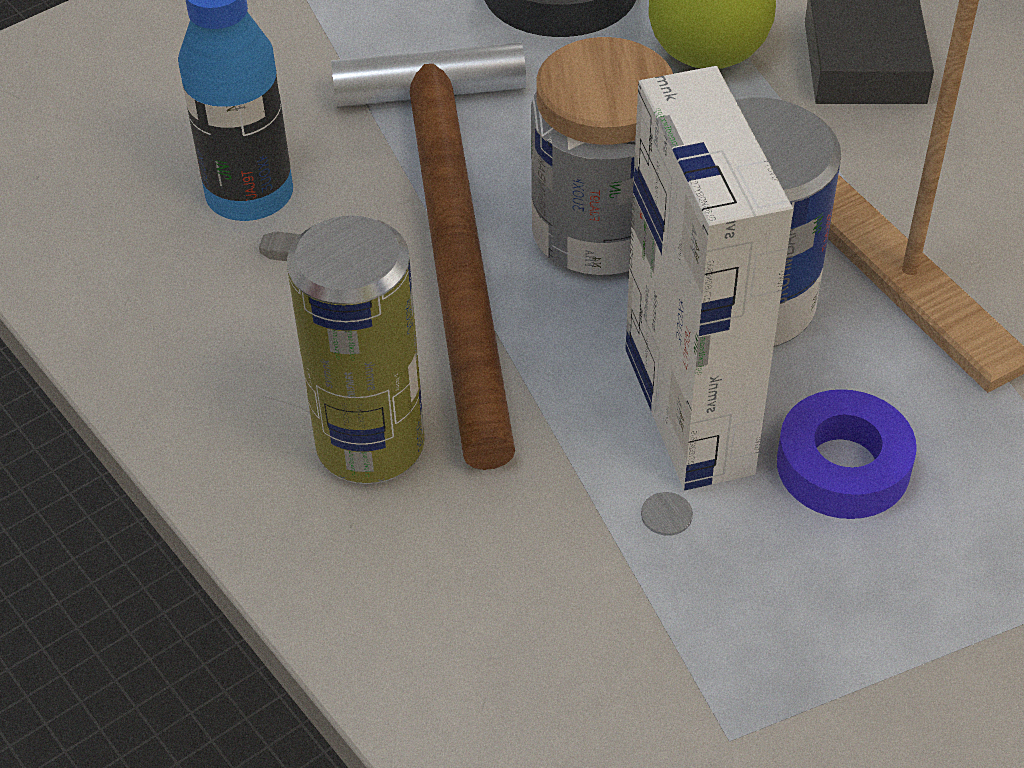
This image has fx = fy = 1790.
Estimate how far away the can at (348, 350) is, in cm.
79.4
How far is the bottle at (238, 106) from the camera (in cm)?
93.4
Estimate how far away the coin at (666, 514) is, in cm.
84.2
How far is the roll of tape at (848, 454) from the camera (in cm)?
82.8
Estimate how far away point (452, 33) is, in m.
1.081
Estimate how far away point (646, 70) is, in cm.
88.9
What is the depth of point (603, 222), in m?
0.910
